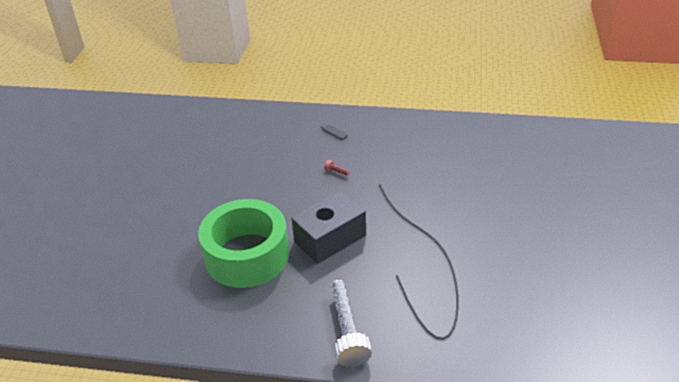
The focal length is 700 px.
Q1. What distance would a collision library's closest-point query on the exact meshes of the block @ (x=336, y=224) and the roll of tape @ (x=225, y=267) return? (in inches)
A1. 0.4 inches

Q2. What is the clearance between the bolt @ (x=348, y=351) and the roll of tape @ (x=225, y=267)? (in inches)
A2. 3.0 inches

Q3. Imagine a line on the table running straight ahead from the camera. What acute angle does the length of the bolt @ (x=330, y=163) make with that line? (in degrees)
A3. 53°

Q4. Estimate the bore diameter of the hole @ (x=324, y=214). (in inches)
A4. 0.9 inches

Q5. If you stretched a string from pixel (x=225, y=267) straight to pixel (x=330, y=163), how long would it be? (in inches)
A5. 9.7 inches

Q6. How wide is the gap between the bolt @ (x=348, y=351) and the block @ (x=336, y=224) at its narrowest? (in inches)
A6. 2.1 inches

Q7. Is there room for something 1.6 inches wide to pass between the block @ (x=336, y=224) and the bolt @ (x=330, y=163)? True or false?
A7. true

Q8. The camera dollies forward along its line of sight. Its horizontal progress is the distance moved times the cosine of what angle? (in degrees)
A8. 41°

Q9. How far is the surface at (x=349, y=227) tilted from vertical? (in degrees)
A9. 1°

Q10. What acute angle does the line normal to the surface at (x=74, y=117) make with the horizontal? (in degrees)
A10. 90°

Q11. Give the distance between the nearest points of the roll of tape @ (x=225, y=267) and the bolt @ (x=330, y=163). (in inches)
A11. 5.3 inches

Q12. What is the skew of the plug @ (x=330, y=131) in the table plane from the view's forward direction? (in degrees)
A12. 46°

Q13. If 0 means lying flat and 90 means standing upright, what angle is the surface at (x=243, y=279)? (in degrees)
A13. 90°

